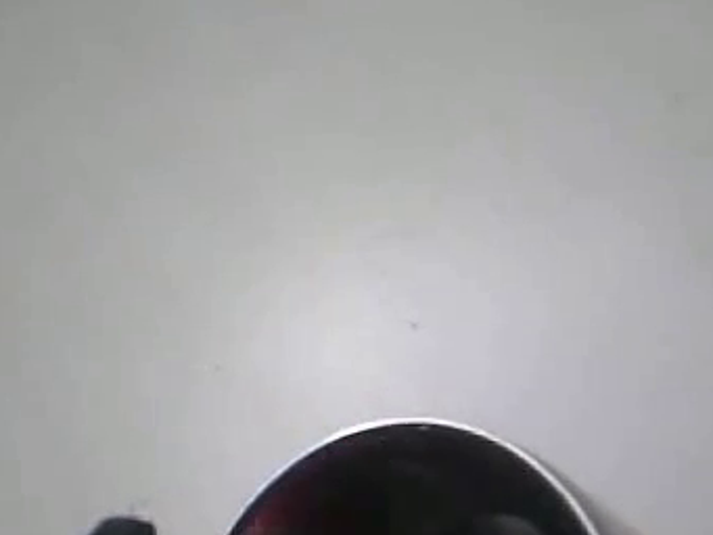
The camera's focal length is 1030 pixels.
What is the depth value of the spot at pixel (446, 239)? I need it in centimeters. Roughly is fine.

27 centimeters

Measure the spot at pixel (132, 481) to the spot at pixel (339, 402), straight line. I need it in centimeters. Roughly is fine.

6 centimeters

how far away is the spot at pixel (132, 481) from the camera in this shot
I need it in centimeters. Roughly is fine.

27 centimeters

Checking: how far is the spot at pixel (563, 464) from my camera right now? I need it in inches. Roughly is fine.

9 inches

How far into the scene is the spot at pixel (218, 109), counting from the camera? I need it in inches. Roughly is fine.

13 inches

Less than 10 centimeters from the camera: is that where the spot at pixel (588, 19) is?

no

